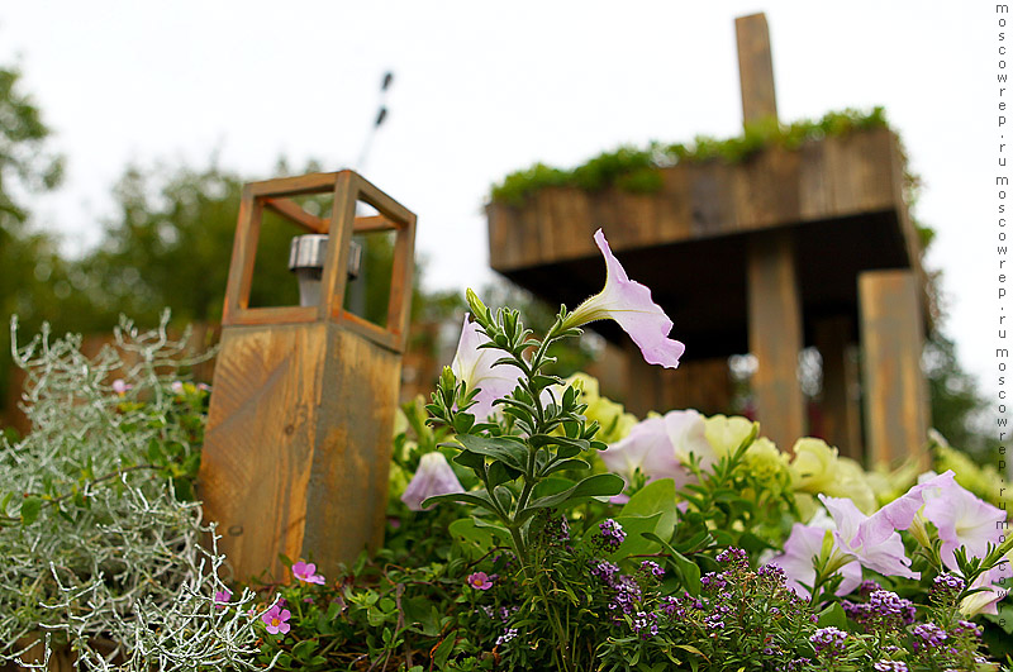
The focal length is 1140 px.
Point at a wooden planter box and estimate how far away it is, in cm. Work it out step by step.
Position in the image: (748, 272)
Opposite edges: (490, 223), (927, 310)
Apparent span = √((927 − 490)² + (310 − 223)²) = 446 px
Actual span ≈ 93.7 cm
Distance from the camera = focal length × actual span ÷ apparent span = 1140 × 93.7 ÷ 446 = 239.5 cm
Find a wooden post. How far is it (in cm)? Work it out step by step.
Position in the image: (770, 268)
Opposite edges: (751, 18), (785, 447)
Apparent span = √((785 − 751)² + (447 − 18)²) = 430 px
Actual span ≈ 90.1 cm
Distance from the camera = focal length × actual span ÷ apparent span = 1140 × 90.1 ÷ 430 = 238.9 cm
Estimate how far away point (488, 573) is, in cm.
107.5
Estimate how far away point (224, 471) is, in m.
1.177
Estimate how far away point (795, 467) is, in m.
1.207
